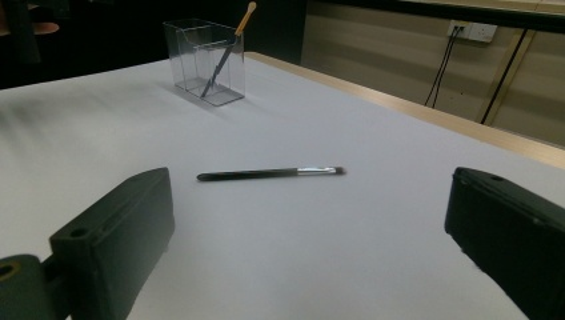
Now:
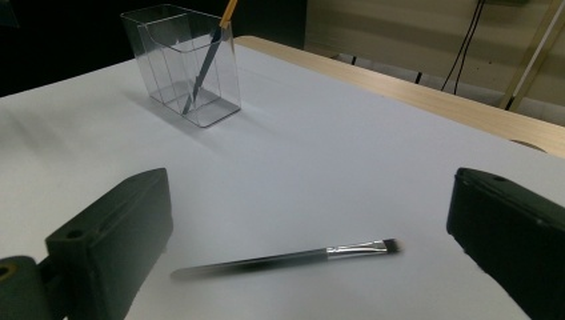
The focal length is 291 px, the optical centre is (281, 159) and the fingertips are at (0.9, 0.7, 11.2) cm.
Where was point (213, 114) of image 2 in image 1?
[224, 98]
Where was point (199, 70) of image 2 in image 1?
[216, 65]
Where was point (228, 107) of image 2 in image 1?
[235, 95]
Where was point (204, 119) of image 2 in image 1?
[217, 100]
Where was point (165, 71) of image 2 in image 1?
[192, 64]
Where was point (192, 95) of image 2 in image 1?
[209, 85]
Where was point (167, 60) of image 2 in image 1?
[195, 56]
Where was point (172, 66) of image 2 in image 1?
[198, 61]
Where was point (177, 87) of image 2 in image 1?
[198, 80]
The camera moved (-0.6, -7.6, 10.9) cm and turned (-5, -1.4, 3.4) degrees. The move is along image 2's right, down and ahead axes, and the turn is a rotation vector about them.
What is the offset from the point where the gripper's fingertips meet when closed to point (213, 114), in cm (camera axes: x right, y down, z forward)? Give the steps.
In image 1: (224, 98)
Lens distortion: small
Without the rotation = (224, 98) rotated by (5, 1.4, -3.4) degrees = (226, 75)
Disparity in y = 75 − 114 = -39 px
Pixels from centre = 75 − 159 = -84 px
Depth = (focal length × move down − pixels from centre × move ahead) / disparity = (291 × (-7.6) − (-84) × 10.9) / (-39) = (-2211.6 − (-915.6)) / (-39) = -1296 / (-39) = 33.2 cm
Right of the camera = (x − centre x) × depth / focal length = (213 − 281) × 33.2 / 291 = -7.8 cm
Down from the camera = (y − centre y) × depth / focal length = (114 − 159) × 33.2 / 291 = -5.1 cm
Offset = (right, down, depth) − fingertips = (-7.8, -5.1, 33.2) − (0.9, 0.7, 11.2) = (-8.7, -5.8, 22.0) cm
Between the fingers? no
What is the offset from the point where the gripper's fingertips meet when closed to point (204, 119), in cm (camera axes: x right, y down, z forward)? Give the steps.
In image 1: (217, 100)
Lens distortion: small
Without the rotation = (217, 100) rotated by (5, 1.4, -3.4) degrees = (219, 77)
Disparity in y = 77 − 119 = -42 px
Pixels from centre = 77 − 159 = -82 px
Depth = (focal length × move down − pixels from centre × move ahead) / disparity = (291 × (-7.6) − (-82) × 10.9) / (-42) = (-2211.6 − (-893.8)) / (-42) = -1317.8 / (-42) = 31.4 cm
Right of the camera = (x − centre x) × depth / focal length = (204 − 281) × 31.4 / 291 = -8.3 cm
Down from the camera = (y − centre y) × depth / focal length = (119 − 159) × 31.4 / 291 = -4.3 cm
Offset = (right, down, depth) − fingertips = (-8.3, -4.3, 31.4) − (0.9, 0.7, 11.2) = (-9.2, -5.0, 20.2) cm
Between the fingers? no
